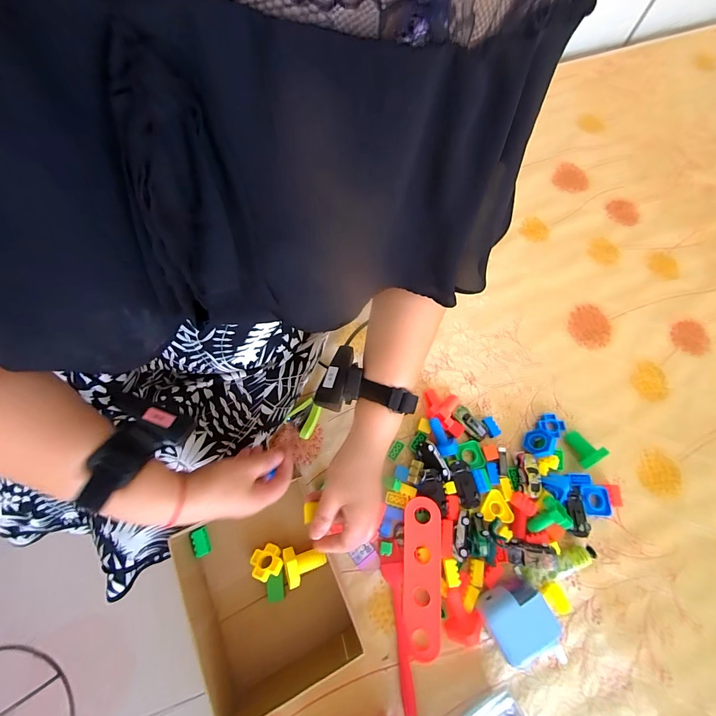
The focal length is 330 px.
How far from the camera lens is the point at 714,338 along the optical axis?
63.6 cm

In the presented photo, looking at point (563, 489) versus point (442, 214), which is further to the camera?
point (563, 489)

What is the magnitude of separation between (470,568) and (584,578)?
0.165m

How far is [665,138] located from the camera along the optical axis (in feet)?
2.628

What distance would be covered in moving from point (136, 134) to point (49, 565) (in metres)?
1.234

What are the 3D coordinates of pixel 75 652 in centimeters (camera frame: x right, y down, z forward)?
(-67.3, 70.0, 77.9)

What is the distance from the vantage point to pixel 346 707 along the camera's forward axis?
415mm

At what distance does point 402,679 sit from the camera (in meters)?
0.421

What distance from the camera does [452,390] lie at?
1.859 feet

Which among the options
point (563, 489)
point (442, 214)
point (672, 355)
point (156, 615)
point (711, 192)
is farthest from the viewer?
point (156, 615)

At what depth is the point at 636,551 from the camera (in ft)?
1.577

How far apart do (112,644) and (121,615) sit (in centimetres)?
6.3

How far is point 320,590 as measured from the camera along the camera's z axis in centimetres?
45.5

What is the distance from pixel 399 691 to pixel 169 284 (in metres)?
0.544

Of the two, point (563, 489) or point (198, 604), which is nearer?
point (198, 604)

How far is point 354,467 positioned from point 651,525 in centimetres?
48.5

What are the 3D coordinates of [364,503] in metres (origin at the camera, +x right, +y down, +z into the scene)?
(0.006, 0.154, 0.346)

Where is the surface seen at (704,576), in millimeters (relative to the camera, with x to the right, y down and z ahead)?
(501, 316, 473)

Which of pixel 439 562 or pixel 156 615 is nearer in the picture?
pixel 439 562

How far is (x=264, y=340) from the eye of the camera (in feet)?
1.236

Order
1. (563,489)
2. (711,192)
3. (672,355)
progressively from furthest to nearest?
(711,192), (672,355), (563,489)

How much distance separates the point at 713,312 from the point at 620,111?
57.9cm

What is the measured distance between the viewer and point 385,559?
0.465 meters
